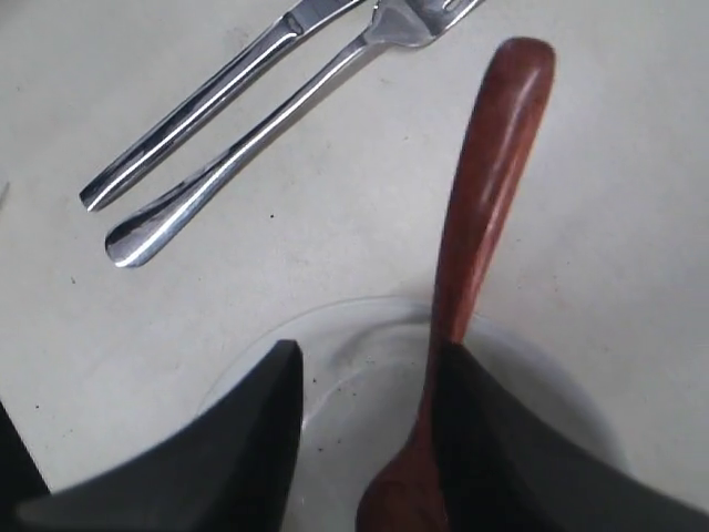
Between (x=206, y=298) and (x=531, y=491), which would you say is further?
(x=206, y=298)

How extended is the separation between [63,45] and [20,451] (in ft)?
0.562

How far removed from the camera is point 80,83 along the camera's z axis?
0.229 metres

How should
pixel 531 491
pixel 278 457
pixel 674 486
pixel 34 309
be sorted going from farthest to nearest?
pixel 34 309 > pixel 674 486 > pixel 278 457 > pixel 531 491

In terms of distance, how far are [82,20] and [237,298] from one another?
13.3 cm

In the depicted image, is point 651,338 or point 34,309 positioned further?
point 34,309

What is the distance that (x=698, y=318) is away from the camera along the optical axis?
18.5cm

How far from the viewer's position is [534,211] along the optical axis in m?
0.196

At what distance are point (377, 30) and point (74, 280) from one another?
6.25 inches

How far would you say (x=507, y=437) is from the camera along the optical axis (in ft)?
0.259

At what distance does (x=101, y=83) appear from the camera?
8.94 inches

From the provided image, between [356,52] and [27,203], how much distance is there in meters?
0.151

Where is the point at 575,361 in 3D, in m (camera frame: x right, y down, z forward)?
(0.078, 0.041, 0.192)

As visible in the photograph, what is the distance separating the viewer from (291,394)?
10.3 centimetres

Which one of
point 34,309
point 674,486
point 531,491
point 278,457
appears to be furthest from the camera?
point 34,309

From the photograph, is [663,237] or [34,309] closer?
[663,237]

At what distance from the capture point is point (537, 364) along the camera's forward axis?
19.4cm

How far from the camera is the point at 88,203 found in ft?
0.740

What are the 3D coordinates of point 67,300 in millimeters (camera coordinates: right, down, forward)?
(-119, 23, 229)

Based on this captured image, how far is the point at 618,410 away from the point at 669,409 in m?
0.016

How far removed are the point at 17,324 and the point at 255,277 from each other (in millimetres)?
107

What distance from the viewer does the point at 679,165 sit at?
187mm

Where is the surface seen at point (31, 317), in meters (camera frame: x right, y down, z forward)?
(-0.135, 0.030, 0.231)
